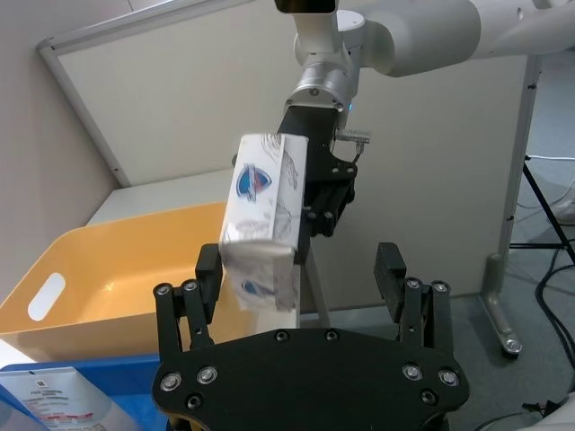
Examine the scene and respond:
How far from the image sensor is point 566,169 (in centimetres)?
167.0

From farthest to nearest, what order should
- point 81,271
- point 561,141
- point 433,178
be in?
point 561,141 → point 433,178 → point 81,271

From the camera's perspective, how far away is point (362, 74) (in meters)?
0.738

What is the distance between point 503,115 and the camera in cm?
77.9

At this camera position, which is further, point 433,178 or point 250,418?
point 433,178

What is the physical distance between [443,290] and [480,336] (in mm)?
1171

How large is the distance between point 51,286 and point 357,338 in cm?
53.9

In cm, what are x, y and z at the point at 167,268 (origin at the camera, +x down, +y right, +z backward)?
(8.2, -19.0, -56.3)

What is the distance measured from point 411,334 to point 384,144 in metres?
0.756

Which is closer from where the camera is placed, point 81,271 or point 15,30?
point 81,271

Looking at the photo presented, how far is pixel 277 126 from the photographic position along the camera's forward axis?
81.8cm

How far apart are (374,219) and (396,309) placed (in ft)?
2.778

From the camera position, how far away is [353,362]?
0.369ft

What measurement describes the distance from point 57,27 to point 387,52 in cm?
78.9

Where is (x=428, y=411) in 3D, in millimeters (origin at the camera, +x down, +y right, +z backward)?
(56, 40, -100)

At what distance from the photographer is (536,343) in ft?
3.501

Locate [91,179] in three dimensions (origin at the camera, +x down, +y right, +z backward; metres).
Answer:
(-0.093, -0.487, -0.875)

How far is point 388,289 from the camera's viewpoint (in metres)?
0.161

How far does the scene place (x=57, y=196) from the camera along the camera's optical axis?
771mm

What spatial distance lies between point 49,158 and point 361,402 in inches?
33.63

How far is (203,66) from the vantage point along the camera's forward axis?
740mm

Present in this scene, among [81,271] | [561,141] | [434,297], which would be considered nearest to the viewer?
[434,297]

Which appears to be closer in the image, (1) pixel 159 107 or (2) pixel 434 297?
(2) pixel 434 297
